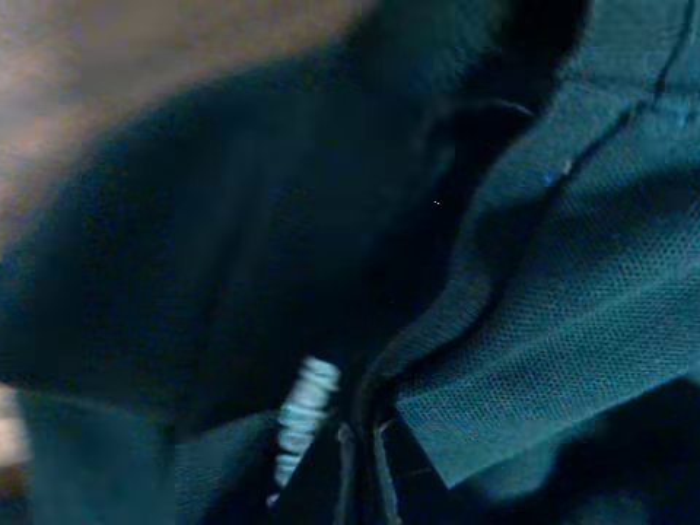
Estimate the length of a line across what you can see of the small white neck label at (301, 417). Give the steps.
Real span ≈ 2.9 cm
Edge pixels: (274, 473), (328, 362)
Span in the image = √((328 - 274)² + (473 - 362)²) = 123 px
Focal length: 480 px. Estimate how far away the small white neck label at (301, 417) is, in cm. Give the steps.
Distance from the camera = focal length × real span / span in the image = 480 × 2.9 / 123 = 11.3 cm
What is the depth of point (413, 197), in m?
0.104
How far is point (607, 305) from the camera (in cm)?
10.3
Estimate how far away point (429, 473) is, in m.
0.066
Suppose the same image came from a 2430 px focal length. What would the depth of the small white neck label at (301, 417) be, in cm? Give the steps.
Distance from the camera = focal length × real span / span in the image = 2430 × 2.9 / 123 = 57.3 cm
